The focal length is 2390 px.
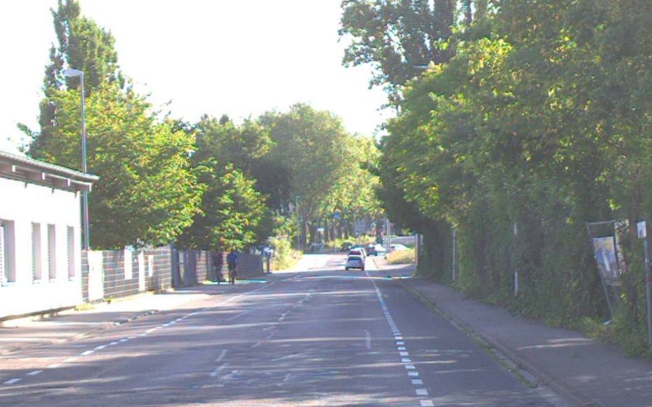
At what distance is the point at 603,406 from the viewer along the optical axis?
22569 mm

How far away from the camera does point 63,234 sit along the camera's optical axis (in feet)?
196

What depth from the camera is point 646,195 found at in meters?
36.1

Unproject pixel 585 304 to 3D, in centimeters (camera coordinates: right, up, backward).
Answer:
(492, -191, -4520)

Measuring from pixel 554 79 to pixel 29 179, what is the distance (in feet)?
65.4

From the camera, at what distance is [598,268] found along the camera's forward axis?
44.5 m

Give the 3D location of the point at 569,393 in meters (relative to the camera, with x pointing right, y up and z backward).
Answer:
(2.53, -1.96, -24.78)

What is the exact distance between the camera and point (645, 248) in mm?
36618

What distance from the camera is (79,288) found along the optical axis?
62753 mm

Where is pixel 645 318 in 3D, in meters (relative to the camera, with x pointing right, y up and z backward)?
(4.91, -1.76, -36.66)

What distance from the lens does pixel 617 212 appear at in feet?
145

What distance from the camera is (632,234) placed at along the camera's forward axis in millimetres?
39051

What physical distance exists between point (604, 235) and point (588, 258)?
30.5 inches

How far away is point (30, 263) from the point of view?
55.3 meters
